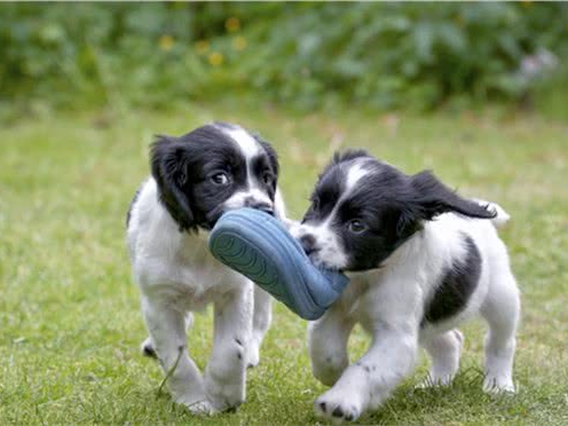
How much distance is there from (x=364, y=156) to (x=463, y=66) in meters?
9.07

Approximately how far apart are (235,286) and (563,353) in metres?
1.98

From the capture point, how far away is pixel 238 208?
427cm

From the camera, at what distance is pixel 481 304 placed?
16.1 ft

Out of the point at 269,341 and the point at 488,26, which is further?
the point at 488,26

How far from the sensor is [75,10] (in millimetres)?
14455

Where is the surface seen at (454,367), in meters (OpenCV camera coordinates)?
(0.76, 0.69, 5.24)

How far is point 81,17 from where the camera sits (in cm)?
1440

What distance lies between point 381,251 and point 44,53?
10564 mm

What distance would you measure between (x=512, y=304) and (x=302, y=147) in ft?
21.9

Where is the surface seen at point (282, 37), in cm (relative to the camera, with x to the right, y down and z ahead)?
(-2, -208, 1380)

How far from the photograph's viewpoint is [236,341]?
15.4ft

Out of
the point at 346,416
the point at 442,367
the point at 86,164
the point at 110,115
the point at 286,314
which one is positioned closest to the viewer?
the point at 346,416

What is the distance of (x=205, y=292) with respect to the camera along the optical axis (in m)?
4.70

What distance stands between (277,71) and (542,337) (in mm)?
8075

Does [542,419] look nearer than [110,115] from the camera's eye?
Yes

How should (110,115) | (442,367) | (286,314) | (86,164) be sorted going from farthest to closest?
1. (110,115)
2. (86,164)
3. (286,314)
4. (442,367)

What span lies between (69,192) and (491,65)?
5.65m

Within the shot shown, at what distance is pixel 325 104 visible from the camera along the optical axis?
13.4 meters

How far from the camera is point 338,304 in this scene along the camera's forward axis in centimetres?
454

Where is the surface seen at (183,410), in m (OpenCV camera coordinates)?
(-0.41, 0.80, 4.75)

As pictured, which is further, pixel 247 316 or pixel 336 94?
pixel 336 94

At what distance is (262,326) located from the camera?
5.56 metres
